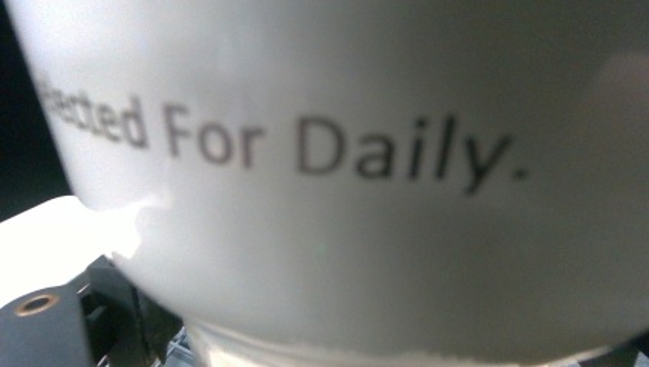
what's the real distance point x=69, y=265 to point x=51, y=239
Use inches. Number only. 2.3
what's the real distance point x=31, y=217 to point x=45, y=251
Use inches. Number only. 3.2
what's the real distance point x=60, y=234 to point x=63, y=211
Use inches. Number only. 1.9
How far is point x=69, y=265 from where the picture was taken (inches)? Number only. 13.7
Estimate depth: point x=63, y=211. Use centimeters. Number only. 42.1
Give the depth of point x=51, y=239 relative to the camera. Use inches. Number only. 14.9
